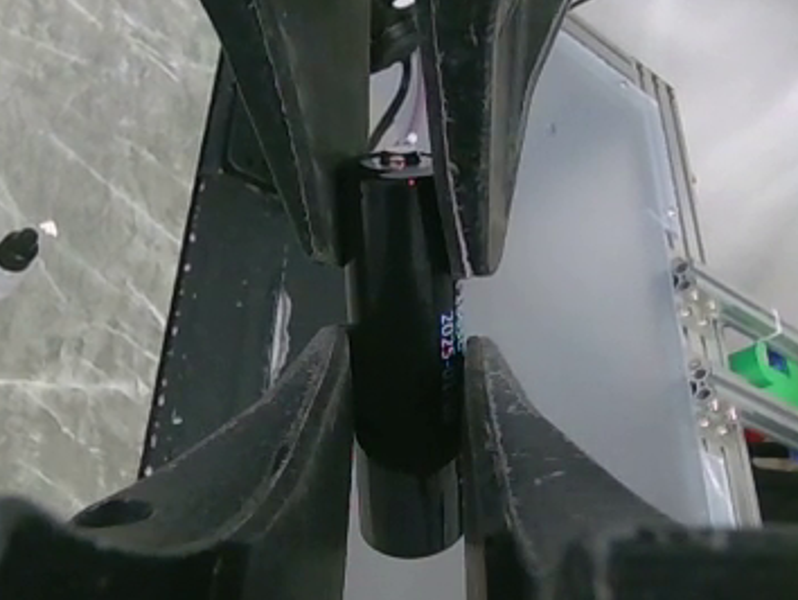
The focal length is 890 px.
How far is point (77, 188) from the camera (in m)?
0.48
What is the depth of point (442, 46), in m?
0.10
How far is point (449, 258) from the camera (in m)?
0.13
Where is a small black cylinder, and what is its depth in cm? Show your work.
Location: (404, 339)
Edge pixels: (353, 356), (461, 353)
Apparent size = sqrt((461 - 353)^2 + (356 - 353)^2) = 108 px
Physical size ≈ 1.6 cm
Depth = focal length * physical size / apparent size = 890 * 1.6 / 108 = 13.2 cm
